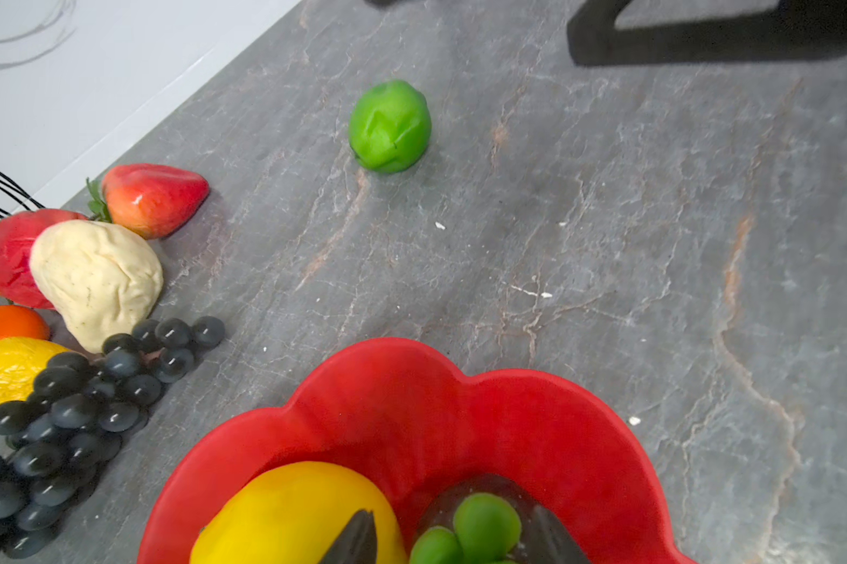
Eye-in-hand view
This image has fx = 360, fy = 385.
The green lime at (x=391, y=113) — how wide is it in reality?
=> Probably around 2.3 inches.
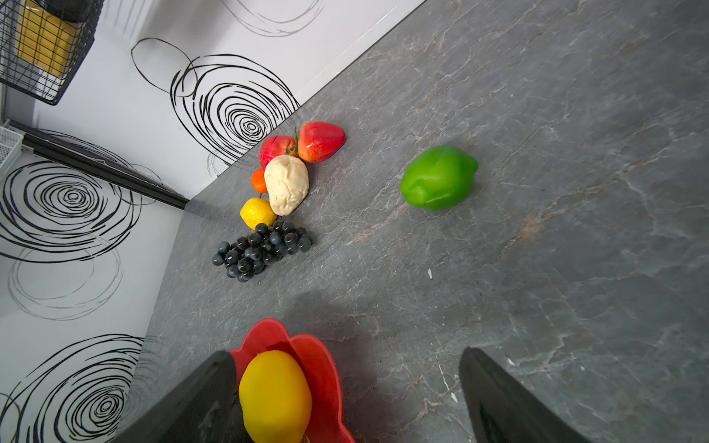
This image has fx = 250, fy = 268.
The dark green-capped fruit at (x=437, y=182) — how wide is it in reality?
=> Probably around 2.3 inches.
